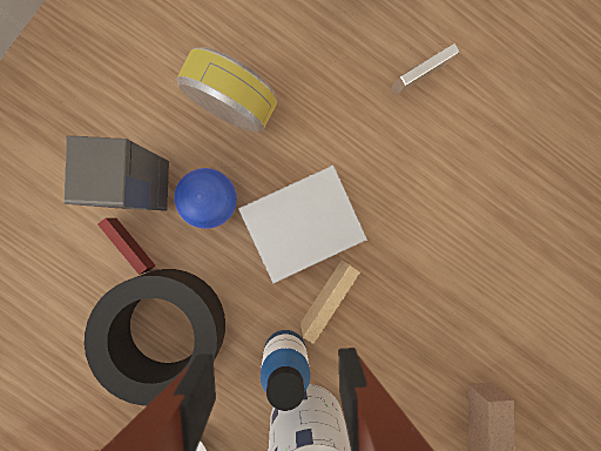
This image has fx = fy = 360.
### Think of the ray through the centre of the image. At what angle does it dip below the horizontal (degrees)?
87°

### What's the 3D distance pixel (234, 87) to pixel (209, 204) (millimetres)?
99 mm

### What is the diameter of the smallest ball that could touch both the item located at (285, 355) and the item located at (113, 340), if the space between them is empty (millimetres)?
42 mm

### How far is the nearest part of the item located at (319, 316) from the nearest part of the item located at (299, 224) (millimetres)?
12 mm

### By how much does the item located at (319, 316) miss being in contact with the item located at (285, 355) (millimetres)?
11 mm

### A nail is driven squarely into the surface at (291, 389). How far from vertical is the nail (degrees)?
0°

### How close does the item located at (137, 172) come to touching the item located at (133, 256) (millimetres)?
12 mm

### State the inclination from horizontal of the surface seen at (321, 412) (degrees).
90°

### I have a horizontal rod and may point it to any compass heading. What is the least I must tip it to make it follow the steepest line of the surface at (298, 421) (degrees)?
90°

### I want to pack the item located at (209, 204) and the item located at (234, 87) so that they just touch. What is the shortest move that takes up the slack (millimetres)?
49 mm

